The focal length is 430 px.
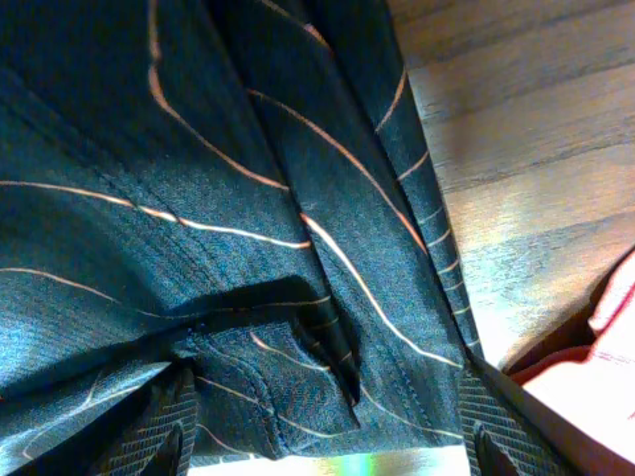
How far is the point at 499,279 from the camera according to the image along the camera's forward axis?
0.088 m

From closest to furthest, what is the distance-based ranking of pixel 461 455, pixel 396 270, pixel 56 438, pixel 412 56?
pixel 412 56, pixel 396 270, pixel 56 438, pixel 461 455

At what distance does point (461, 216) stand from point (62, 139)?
2.46 inches

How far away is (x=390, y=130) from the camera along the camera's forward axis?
2.42 inches

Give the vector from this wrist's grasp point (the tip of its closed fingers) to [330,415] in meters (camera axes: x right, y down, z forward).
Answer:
(0.002, 0.009, 0.011)

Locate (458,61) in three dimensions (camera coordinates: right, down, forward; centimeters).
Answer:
(1.8, -2.3, 5.6)

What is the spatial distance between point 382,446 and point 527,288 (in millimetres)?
61

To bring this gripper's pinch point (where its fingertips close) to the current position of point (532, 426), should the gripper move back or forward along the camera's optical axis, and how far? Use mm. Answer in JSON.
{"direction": "back", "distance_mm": 31}

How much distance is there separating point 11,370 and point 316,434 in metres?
0.071

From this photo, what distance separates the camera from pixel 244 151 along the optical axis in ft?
0.198

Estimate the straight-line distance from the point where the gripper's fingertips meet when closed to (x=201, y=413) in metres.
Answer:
0.032

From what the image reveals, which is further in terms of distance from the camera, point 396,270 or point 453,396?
point 453,396

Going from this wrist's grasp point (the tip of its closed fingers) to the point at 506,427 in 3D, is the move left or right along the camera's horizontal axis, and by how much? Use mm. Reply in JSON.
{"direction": "right", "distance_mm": 30}

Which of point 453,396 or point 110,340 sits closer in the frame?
point 110,340

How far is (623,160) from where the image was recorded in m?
0.067

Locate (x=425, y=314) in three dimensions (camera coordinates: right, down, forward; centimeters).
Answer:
(2.2, 1.6, 8.8)

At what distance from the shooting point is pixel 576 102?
0.198 ft

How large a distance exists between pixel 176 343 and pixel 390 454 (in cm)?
11.1

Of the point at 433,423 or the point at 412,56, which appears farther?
the point at 433,423

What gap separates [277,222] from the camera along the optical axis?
6.9 centimetres

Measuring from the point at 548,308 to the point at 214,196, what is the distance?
0.078 m

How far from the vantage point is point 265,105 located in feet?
0.190

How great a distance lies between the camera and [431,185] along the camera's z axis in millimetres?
69

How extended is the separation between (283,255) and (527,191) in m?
0.043

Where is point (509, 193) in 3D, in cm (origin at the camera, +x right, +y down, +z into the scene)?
(3.3, -0.8, 7.2)

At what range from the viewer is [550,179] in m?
0.070

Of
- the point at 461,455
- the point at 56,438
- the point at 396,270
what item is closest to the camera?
the point at 396,270
